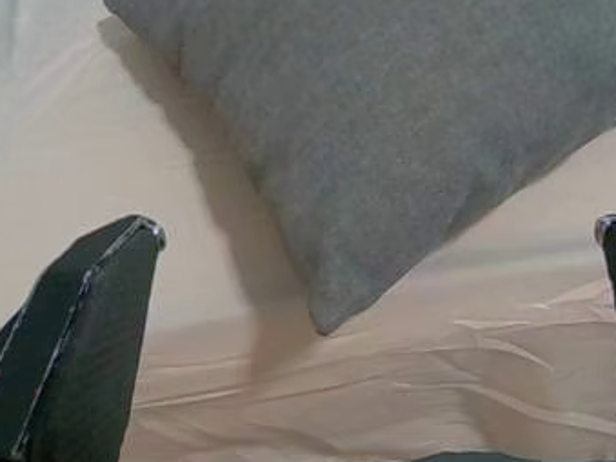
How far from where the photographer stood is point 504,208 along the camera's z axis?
375mm

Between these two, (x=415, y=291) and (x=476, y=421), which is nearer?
(x=415, y=291)

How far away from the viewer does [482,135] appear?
294 millimetres

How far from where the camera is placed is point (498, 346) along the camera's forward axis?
0.39m

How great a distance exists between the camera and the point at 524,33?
300 mm

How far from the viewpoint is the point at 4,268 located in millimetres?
418

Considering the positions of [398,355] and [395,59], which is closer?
[395,59]

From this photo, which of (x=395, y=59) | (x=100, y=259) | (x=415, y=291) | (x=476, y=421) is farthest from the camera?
(x=476, y=421)

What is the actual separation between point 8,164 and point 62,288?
0.40m

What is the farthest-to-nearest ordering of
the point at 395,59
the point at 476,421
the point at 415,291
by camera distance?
the point at 476,421, the point at 415,291, the point at 395,59

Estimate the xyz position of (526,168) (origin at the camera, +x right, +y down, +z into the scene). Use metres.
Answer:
(0.095, -0.027, 0.318)

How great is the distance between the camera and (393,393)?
0.43 metres

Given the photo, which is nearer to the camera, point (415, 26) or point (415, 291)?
point (415, 26)

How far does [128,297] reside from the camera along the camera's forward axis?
0.10m

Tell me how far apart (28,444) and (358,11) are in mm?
272

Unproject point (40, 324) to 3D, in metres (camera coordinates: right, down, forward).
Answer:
(-0.028, 0.010, 0.081)

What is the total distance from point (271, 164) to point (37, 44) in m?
0.26

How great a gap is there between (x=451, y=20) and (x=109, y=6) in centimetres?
24.1

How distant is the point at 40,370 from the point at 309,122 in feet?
0.79

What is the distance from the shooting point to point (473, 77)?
29.5 cm

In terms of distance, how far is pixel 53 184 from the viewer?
440 millimetres

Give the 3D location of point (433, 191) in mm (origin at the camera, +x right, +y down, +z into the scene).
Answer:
(50, -16, 293)

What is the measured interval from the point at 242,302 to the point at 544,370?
0.17 meters
